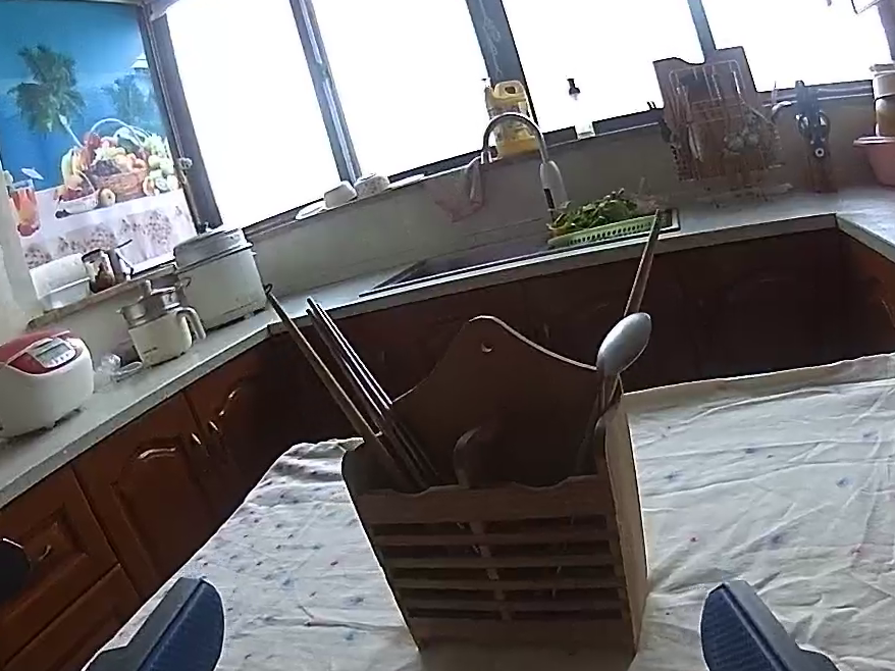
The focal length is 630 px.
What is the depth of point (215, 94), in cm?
221.1
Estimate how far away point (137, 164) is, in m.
2.059
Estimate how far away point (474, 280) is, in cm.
140.2
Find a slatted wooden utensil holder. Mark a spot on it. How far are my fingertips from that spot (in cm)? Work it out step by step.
Where the fingertips would meet: at (463, 581), depth ~ 12.9 cm
Slatted wooden utensil holder: at (486, 562), depth ~ 33.4 cm
Forward = object depth - fingertip depth = 33.4 - 12.9 = 20.5 cm
Right of the fingertips ~ 1.4 cm
Down from the fingertips ~ 4.7 cm
Total distance = sqrt(forward**2 + right**2 + down**2) = sqrt(20.5**2 + 1.4**2 + 4.7**2) = 21.1 cm
